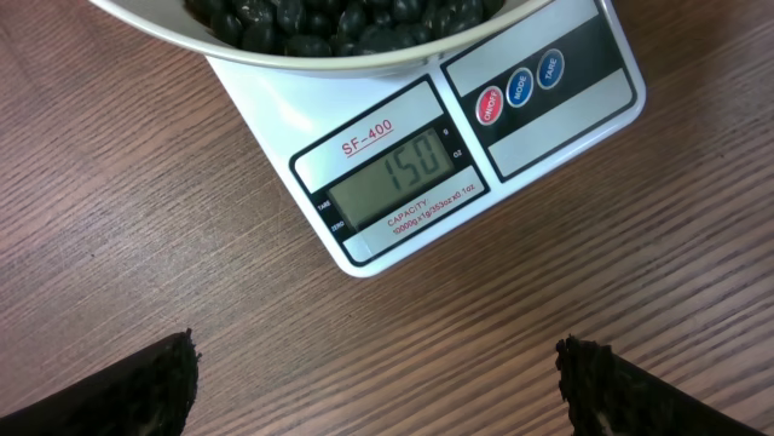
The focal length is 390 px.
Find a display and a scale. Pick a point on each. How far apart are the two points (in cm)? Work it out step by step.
Display: pixel (382, 185), depth ≈ 16.5 cm
Scale: pixel (402, 150), depth ≈ 16.3 cm
Gap in the image plane ≈ 1.6 cm
Depth gap = 16.5 - 16.3 = 0.2 cm
Distance = sqrt(gap in the image plane^2 + depth gap^2) = sqrt(1.6^2 + 0.2^2) = 1.6 cm
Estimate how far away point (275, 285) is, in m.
0.189
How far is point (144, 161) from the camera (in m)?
0.183
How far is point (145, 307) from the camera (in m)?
0.190
